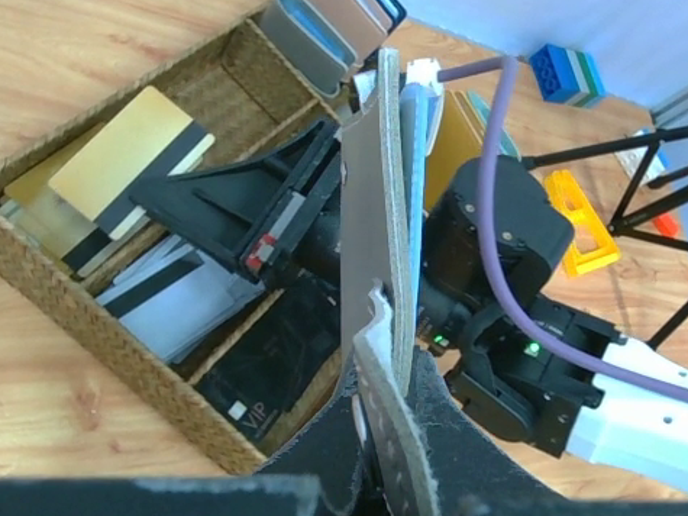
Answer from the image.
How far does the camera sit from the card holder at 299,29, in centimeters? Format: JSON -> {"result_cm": 47.1}
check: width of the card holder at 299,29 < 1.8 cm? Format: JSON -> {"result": false}
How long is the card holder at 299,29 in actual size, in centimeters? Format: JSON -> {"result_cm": 7.7}
